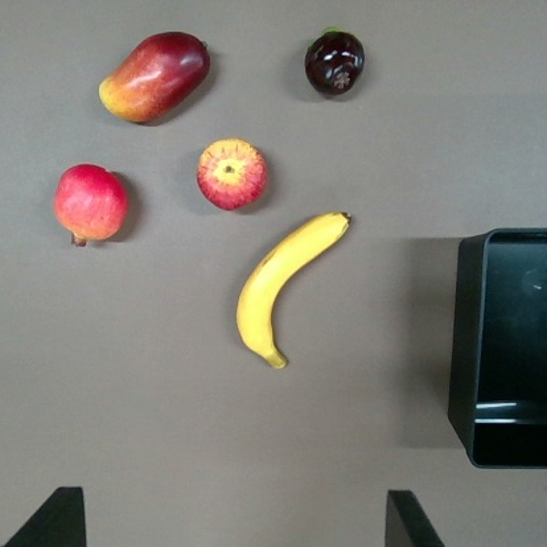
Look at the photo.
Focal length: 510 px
### how far is the banana in front of gripper along the direction its pointing
Still 40.1 centimetres.

### Tell me how far into the scene the apple located at <231, 165> sits, measured from the camera.
I'd say 51.6 centimetres.

### In the hand cam, gripper up or down to aim squarely at the apple located at <231, 165>?
Direction: up.

### What direction, left or right, puts the gripper in line with the apple located at <231, 165>?
Left for the apple located at <231, 165>.

### Before grasping the banana, what lateral and vertical alignment move is needed?
Jog 7.0 centimetres right and 12.7 centimetres up.

